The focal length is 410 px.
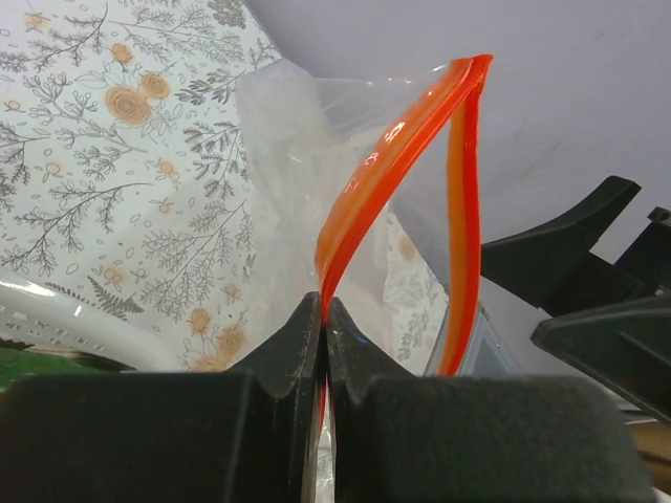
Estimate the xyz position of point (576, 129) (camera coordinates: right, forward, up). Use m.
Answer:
(0.295, 0.483, 0.149)

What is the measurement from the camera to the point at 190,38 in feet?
1.476

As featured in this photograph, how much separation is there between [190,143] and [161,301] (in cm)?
16.5

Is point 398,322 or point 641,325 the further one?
point 398,322

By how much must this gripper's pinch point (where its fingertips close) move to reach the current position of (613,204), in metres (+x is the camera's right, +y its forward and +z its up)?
(0.183, 0.108, 0.050)

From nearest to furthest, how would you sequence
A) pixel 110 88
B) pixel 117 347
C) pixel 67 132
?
pixel 117 347
pixel 67 132
pixel 110 88

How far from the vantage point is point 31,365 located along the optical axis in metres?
0.195

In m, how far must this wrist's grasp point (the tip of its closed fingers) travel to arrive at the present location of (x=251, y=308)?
0.270

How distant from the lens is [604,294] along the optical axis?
253 mm

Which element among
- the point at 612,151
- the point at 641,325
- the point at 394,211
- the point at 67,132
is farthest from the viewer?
the point at 394,211

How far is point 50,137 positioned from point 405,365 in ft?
1.503

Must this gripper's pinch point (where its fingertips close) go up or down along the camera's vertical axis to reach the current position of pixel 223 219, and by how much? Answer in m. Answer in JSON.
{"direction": "up", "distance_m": 0.054}

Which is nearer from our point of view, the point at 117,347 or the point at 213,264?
the point at 117,347

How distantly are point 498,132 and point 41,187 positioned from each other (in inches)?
19.55

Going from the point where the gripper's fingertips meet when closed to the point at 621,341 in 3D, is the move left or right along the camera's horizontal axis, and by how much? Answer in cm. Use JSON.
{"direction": "right", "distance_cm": 13.3}

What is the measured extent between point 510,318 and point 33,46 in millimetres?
731

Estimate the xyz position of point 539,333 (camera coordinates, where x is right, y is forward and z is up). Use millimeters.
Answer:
(96, 184, -35)

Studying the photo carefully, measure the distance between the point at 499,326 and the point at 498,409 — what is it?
0.767m

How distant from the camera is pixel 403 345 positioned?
553mm

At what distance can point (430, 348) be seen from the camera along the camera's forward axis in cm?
59.3

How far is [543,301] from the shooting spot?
278 mm

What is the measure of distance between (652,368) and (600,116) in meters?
0.384

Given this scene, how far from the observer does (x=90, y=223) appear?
0.327m

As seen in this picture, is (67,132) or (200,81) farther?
(200,81)

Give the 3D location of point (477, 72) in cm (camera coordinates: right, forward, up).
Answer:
(4.1, 11.3, 5.0)

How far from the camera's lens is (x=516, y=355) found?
75.0cm

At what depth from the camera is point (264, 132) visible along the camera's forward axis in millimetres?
461
